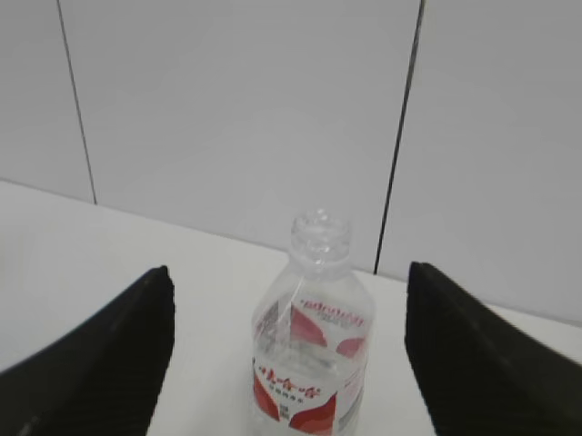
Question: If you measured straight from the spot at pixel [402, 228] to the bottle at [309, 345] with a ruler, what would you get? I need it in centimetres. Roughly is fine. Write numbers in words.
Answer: Thirty centimetres

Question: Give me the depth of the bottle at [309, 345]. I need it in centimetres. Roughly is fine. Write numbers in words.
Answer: Twenty-two centimetres

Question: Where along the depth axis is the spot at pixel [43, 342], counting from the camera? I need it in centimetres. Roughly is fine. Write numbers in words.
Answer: Forty-three centimetres

